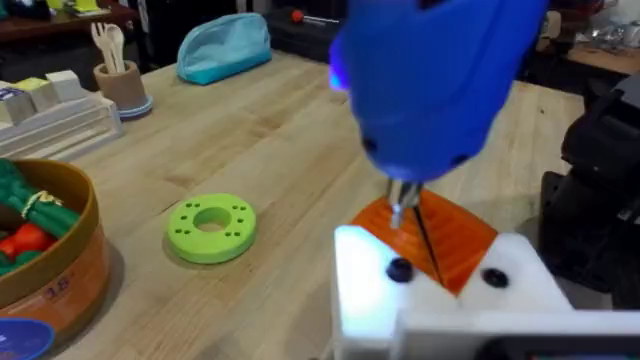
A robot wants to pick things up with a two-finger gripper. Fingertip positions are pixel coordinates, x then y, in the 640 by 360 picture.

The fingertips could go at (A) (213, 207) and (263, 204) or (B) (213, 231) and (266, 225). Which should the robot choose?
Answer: B

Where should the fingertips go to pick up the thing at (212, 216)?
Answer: [[214, 230], [215, 275]]

